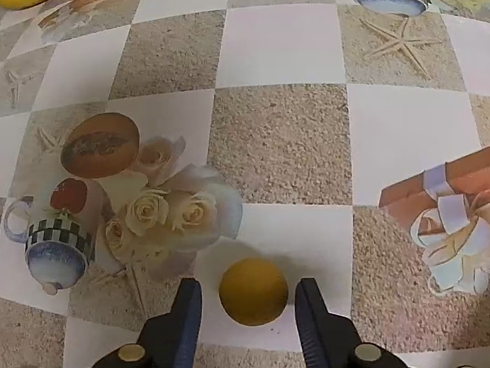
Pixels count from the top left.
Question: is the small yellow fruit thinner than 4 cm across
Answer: Yes.

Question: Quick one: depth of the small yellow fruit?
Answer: 12.0 cm.

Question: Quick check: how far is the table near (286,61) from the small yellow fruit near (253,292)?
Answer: 11.8 cm.

